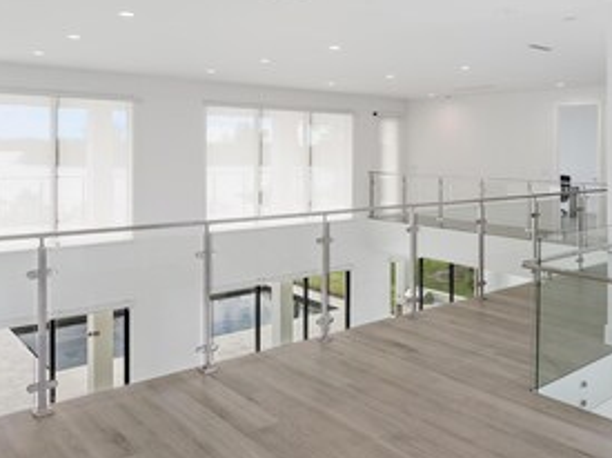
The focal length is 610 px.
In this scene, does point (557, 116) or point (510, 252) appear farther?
point (557, 116)

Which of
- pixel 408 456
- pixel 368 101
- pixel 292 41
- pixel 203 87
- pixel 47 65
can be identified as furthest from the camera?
pixel 368 101

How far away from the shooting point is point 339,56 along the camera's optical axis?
7722 mm

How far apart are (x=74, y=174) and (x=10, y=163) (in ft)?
2.82

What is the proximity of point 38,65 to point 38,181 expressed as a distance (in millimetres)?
1661

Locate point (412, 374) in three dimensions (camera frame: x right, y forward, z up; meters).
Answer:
(0.73, 4.26, -0.94)

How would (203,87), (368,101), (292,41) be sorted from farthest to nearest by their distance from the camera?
(368,101) → (203,87) → (292,41)

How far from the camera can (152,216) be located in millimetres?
9754

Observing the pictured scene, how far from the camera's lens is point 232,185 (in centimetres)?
1100

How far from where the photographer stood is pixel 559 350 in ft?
12.9

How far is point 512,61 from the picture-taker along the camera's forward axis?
8.02 meters

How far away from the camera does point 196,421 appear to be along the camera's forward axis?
3629mm

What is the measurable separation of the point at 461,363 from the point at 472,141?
884cm

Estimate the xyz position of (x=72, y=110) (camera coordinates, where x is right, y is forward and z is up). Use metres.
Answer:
(-3.44, 9.22, 1.83)

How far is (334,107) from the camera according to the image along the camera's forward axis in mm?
12272

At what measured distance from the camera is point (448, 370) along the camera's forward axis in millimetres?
4334

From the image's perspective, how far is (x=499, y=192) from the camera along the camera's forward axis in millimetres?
10937

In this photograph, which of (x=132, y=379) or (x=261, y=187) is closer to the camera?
(x=132, y=379)

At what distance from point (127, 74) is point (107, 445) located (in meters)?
7.07

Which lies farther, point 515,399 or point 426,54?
point 426,54

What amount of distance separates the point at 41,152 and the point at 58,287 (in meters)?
4.54

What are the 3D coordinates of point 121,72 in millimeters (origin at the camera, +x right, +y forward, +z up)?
(-2747, 9177, 2403)

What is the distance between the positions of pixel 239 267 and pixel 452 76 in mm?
4837
